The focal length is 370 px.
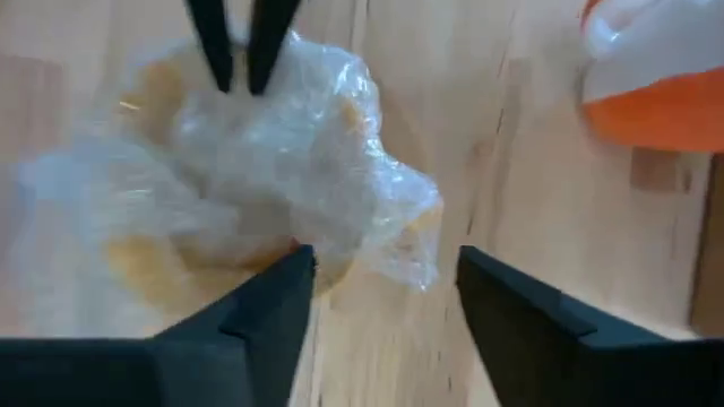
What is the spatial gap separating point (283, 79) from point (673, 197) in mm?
245

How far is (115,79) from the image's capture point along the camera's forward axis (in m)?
0.164

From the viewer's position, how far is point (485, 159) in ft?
0.652

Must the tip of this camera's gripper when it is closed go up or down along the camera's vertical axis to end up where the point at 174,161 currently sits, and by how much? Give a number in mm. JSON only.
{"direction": "up", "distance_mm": 31}

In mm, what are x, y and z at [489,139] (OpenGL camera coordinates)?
(68, 35, -198)

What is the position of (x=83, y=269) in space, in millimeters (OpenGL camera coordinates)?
(-131, -30, -171)

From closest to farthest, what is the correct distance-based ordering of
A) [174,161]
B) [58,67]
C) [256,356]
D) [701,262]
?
[256,356] → [174,161] → [58,67] → [701,262]

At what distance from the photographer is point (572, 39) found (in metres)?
0.199

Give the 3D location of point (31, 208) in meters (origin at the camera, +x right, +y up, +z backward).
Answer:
(-0.150, -0.002, -0.164)

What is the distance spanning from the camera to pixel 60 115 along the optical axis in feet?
0.533

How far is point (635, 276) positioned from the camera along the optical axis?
0.224 metres

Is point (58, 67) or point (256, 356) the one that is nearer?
point (256, 356)

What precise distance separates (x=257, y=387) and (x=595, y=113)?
0.715 ft

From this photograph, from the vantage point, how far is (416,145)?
19.1 centimetres

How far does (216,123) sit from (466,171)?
136mm

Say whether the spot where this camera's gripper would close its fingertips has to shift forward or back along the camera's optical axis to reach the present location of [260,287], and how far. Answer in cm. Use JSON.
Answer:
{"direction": "back", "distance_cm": 3.3}

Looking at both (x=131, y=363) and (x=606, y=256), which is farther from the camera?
(x=606, y=256)

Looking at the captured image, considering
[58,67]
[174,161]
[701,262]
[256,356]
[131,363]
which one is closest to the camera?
[131,363]

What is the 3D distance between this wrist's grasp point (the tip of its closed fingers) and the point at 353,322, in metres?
0.100

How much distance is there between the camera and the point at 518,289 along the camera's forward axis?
76 mm

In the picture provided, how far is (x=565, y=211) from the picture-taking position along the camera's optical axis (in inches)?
8.29

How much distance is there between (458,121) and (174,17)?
14.5cm

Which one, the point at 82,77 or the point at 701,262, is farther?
the point at 701,262

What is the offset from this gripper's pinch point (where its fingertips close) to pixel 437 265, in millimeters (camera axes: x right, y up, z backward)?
(30, -14, -92)

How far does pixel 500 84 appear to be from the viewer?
195mm

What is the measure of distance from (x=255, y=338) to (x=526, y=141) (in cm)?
18.7

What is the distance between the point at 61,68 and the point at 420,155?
0.170 m
